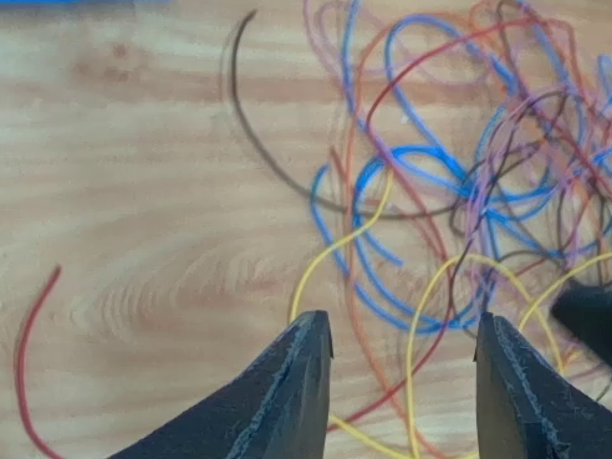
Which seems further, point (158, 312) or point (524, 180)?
point (524, 180)

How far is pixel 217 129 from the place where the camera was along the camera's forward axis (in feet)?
1.22

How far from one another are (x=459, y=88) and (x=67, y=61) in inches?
8.18

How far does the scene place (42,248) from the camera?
32.5 cm

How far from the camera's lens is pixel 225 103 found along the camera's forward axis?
0.38 meters

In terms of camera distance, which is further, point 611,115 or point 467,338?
point 611,115

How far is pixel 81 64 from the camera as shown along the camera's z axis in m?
0.35

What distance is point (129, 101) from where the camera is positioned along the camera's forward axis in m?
0.36

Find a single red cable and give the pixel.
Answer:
[20,368]

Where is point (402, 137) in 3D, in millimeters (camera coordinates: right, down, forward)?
(51, -48, 417)

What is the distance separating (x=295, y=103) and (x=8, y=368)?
17.4cm

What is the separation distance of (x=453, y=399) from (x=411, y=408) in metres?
0.03

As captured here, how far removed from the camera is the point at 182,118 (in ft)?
1.20

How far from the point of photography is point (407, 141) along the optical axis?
1.373 feet

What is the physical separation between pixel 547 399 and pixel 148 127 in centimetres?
28.6

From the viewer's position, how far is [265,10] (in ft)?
1.32

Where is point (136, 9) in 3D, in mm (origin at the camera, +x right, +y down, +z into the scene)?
(-74, -98, 370)

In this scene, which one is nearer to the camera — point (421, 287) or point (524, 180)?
point (421, 287)
